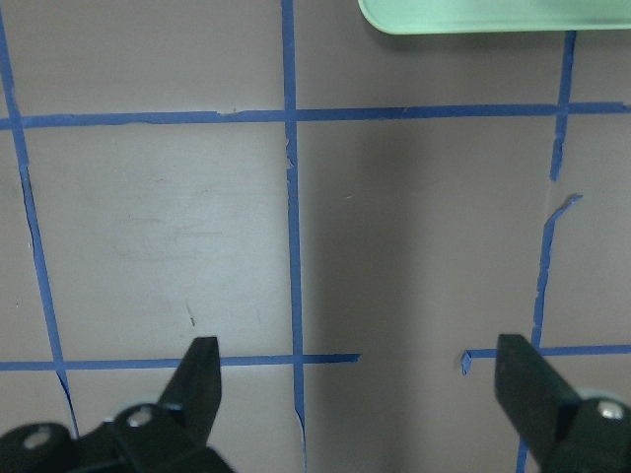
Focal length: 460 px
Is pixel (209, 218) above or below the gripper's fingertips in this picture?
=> above
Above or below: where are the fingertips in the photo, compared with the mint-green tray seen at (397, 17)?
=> below
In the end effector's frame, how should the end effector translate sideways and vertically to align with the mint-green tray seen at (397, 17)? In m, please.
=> right by 0.044 metres, up by 0.169 metres
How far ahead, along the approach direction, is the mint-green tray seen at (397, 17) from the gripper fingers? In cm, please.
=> 26.3 centimetres
